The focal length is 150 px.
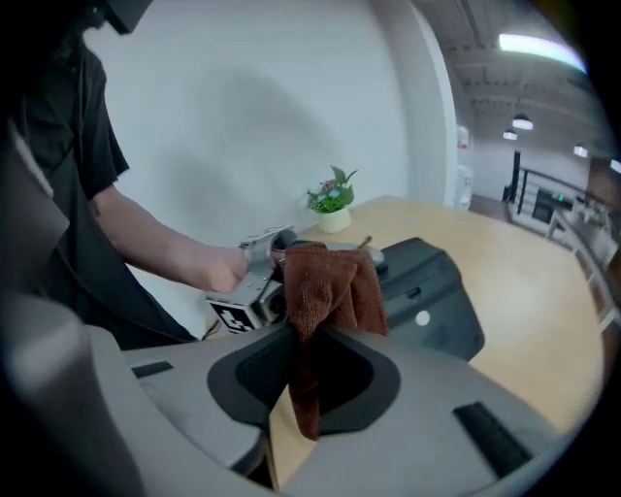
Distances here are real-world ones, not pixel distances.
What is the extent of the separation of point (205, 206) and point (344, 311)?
0.523 m

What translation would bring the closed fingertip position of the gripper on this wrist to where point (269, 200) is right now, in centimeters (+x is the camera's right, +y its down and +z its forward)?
(-14.2, -22.9, 41.1)

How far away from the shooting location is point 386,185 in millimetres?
818

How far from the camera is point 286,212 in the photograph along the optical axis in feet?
1.849

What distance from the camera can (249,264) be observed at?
0.142 meters

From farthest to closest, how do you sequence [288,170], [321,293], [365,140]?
[365,140]
[288,170]
[321,293]

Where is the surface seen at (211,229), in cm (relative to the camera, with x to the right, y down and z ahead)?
(-34.3, -6.3, 45.1)

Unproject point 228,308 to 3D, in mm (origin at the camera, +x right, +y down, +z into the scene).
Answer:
(-72, 54, 114)

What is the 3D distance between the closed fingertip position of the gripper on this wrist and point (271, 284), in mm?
38

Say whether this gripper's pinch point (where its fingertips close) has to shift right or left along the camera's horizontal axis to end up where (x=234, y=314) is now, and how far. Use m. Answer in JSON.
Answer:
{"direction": "left", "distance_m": 0.060}

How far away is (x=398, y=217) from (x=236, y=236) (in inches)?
24.88

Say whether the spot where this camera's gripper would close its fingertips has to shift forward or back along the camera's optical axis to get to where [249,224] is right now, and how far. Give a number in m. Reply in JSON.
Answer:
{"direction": "forward", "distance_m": 0.406}

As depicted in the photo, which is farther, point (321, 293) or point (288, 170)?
point (288, 170)

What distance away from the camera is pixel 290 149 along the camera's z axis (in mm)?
485

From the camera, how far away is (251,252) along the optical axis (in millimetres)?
147

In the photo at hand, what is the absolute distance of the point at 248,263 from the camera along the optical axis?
0.471ft

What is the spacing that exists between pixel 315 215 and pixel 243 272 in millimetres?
518

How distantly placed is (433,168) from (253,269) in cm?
135.6

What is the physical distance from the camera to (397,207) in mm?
618

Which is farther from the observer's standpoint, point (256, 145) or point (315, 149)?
point (315, 149)

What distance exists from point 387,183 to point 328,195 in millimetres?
604

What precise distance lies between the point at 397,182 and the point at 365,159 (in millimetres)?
378

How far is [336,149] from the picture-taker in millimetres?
568

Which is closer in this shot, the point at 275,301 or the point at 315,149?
the point at 275,301

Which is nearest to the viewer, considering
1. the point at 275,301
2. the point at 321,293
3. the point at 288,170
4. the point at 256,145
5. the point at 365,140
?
the point at 321,293

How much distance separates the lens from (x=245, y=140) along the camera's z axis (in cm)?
40.2

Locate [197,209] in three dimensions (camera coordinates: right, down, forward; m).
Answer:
(-0.371, -0.128, 0.406)
